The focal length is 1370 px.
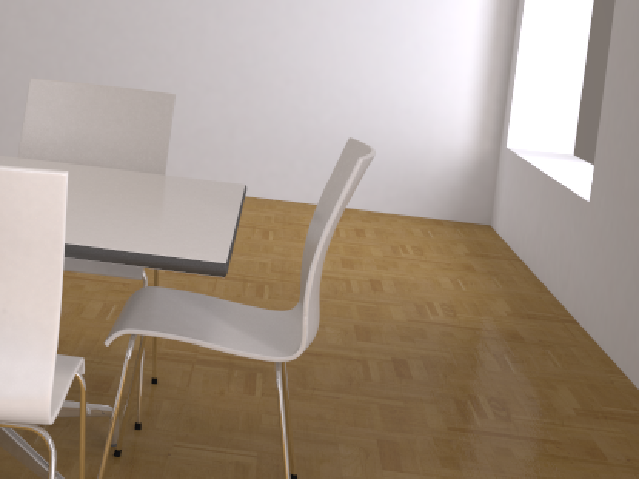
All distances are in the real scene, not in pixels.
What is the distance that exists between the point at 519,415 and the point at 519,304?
1857 millimetres

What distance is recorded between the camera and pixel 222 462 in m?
3.78

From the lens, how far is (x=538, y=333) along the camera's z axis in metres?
5.91

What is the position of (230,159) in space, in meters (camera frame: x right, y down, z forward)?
(-0.57, -0.51, 8.74)

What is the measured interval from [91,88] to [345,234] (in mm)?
3589

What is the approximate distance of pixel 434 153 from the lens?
876 centimetres

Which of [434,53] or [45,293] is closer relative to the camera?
[45,293]

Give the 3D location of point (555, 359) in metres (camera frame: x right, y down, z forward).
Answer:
(0.89, 0.45, 5.49)

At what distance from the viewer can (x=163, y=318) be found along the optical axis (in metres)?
3.26

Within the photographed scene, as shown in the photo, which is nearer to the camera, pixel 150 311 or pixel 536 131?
pixel 150 311

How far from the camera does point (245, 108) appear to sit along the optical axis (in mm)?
8682

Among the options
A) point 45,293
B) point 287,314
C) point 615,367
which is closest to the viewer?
point 45,293

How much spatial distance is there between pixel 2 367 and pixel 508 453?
217 cm

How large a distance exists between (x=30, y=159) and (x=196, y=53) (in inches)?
190

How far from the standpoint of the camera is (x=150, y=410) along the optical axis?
4.13m

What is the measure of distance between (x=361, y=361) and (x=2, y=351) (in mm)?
2755

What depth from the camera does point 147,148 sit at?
4277mm

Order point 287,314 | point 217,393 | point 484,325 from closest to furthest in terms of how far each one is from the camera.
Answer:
1. point 287,314
2. point 217,393
3. point 484,325

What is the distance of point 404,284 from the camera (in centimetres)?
658

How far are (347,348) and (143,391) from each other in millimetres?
1111

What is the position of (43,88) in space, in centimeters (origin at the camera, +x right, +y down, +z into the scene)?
(-88, -48, 429)

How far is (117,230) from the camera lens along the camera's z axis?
2.95 metres

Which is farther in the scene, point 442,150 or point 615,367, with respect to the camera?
point 442,150
